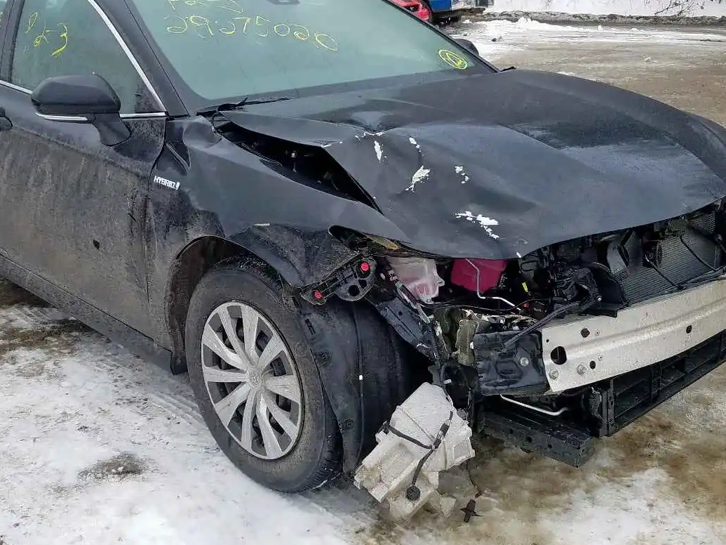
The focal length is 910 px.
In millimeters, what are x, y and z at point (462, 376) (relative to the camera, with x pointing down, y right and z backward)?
(292, 282, -2615)

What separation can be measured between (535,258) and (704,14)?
25453mm

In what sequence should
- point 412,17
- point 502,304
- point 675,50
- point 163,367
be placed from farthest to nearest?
point 675,50 → point 412,17 → point 163,367 → point 502,304

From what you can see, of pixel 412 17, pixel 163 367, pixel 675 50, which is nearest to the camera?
pixel 163 367

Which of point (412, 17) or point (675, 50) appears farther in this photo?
point (675, 50)

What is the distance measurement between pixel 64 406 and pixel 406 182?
1.74 m

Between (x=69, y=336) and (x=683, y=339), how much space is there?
269 cm

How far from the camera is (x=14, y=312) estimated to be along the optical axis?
4476 mm

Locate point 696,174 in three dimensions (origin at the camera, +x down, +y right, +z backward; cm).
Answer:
(-32, 109, -298)

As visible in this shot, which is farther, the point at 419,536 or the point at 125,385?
the point at 125,385

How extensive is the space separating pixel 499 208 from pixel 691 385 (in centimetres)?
133

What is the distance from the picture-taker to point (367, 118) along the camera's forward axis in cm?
302

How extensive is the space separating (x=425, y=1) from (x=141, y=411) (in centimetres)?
1903

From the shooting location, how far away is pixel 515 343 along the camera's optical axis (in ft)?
8.24

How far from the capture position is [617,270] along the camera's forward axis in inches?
109

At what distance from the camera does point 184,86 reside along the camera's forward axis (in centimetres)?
320

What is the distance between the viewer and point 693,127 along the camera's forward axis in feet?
11.0

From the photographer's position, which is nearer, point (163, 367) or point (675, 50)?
point (163, 367)

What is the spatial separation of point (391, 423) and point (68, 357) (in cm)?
190

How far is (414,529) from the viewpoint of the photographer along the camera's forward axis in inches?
111

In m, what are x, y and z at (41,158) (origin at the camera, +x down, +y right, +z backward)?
(-0.46, -1.31, -3.66)

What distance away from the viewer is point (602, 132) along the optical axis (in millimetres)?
3113

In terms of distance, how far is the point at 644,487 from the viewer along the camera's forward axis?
3.05 meters
